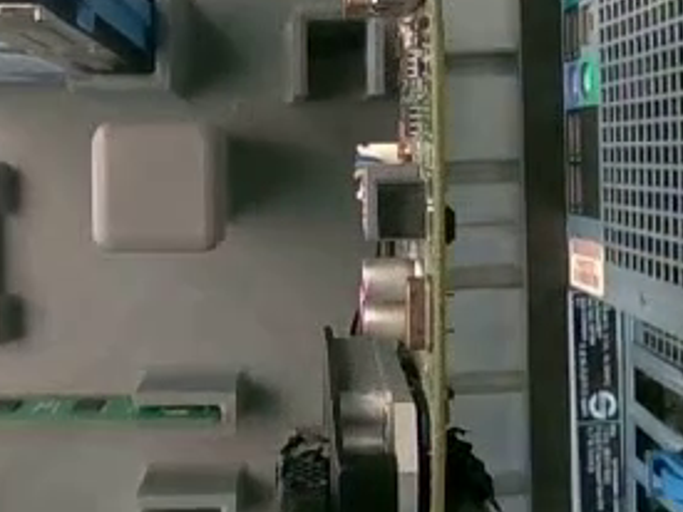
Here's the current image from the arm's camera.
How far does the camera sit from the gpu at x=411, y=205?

14.3 cm from the camera.

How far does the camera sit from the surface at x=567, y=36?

33.7 cm from the camera.

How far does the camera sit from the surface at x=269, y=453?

36.6 cm from the camera.

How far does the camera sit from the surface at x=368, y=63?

31.9 cm from the camera.

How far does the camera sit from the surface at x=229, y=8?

35.2 cm from the camera.

